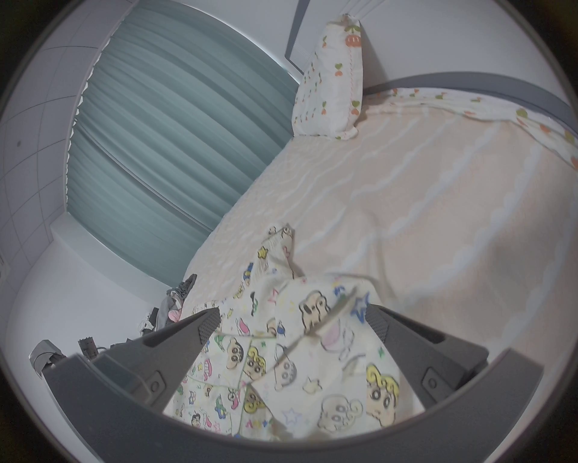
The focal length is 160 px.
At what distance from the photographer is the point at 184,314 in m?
0.63

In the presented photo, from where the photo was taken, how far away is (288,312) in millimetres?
174

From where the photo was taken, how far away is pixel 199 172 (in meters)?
1.31

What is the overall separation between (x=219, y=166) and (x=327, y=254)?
1450mm

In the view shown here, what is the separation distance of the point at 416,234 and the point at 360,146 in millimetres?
261

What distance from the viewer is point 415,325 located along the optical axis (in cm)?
5.0

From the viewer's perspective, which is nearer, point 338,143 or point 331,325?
point 331,325

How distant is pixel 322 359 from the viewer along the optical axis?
118 millimetres

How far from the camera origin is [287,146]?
0.92 meters

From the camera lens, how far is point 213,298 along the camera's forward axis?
1.427 ft

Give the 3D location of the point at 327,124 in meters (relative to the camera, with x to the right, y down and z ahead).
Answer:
(0.119, -0.334, 0.419)

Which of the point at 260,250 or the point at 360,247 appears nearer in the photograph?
the point at 360,247

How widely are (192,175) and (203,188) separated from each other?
0.547ft

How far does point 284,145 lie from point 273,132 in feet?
0.49

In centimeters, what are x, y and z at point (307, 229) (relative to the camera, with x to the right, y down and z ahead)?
(3.4, -0.4, 28.0)

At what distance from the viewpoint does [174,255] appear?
1.81 meters

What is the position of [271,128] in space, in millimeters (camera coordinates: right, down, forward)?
(-151, -890, 1202)

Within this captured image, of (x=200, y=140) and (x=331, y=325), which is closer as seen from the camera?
(x=331, y=325)

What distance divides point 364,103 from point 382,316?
1.999 feet

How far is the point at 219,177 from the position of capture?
53.97 inches

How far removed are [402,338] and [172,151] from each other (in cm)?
177.3

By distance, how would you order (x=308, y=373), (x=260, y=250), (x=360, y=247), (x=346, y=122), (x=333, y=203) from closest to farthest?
(x=308, y=373) < (x=360, y=247) < (x=333, y=203) < (x=260, y=250) < (x=346, y=122)

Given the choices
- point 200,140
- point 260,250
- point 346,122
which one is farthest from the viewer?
point 200,140
